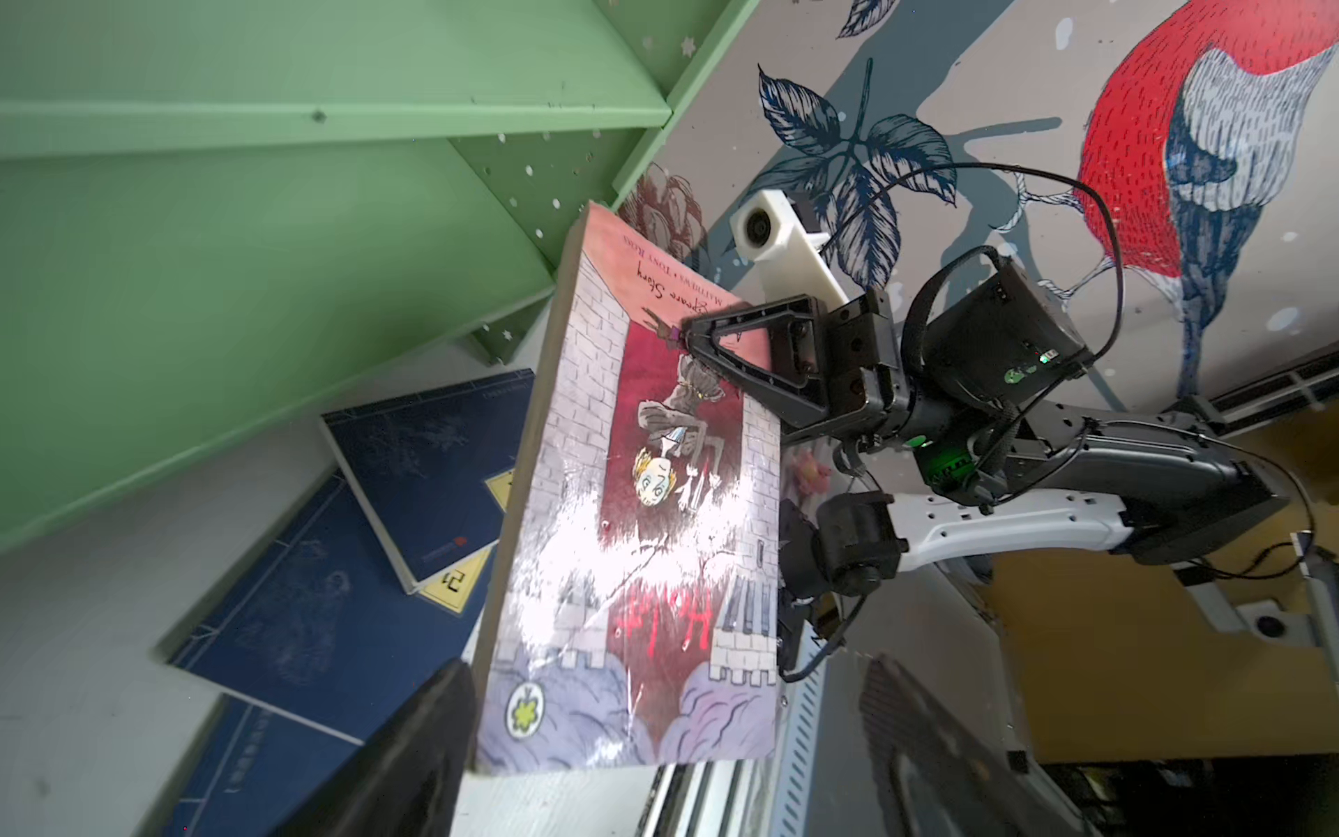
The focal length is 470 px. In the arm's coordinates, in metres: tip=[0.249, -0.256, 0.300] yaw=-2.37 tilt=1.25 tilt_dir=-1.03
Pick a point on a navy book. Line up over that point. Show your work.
Navy book: at (318, 640)
Spot straight below the gripper: (538, 726)
Offset right in the image ≈ -0.062 m
Offset up in the image ≈ 0.058 m
Image right, in the arm's axes = (cos(yaw), sin(yaw)) = (cos(-2.37), sin(-2.37)) = (-0.717, -0.697)
Image up, in the arm's axes = (-sin(yaw), cos(yaw)) = (0.697, -0.717)
Move = offset right × image right + offset up × image up = -0.062 × (-0.717, -0.697) + 0.058 × (0.697, -0.717) = (0.085, 0.002) m
New position = tip + move = (0.249, -0.256) + (0.085, 0.002) = (0.334, -0.254) m
Distance to move = √(0.085² + 0.002²) = 0.085 m
Lined up before moving (within 0.02 m)? 0.085 ≥ 0.02, so no
